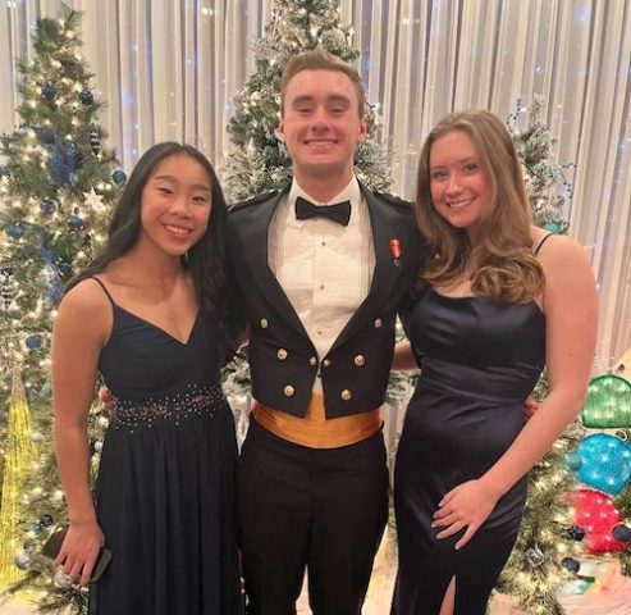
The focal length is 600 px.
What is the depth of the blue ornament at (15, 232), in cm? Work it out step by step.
Edge pixels: (5, 232), (23, 232)
True size: about 7.3 cm
Size in the image = 23 - 5 = 18 px
Depth = focal length * true size / size in the image = 600 * 7.3 / 18 = 243.3 cm
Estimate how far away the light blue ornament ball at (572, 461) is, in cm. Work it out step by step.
Edge pixels: (573, 450), (573, 472)
True size: about 9.1 cm
Size in the image = 472 - 450 = 22 px
Depth = focal length * true size / size in the image = 600 * 9.1 / 22 = 248.2 cm
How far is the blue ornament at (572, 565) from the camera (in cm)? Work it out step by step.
Edge pixels: (561, 565), (580, 565)
True size: about 7.8 cm
Size in the image = 580 - 561 = 19 px
Depth = focal length * true size / size in the image = 600 * 7.8 / 19 = 246.3 cm
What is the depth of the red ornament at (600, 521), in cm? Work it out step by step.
Edge pixels: (582, 487), (613, 553)
True size: about 32.1 cm
Size in the image = sqrt((613 - 582)^2 + (553 - 487)^2) = 73 px
Depth = focal length * true size / size in the image = 600 * 32.1 / 73 = 263.8 cm
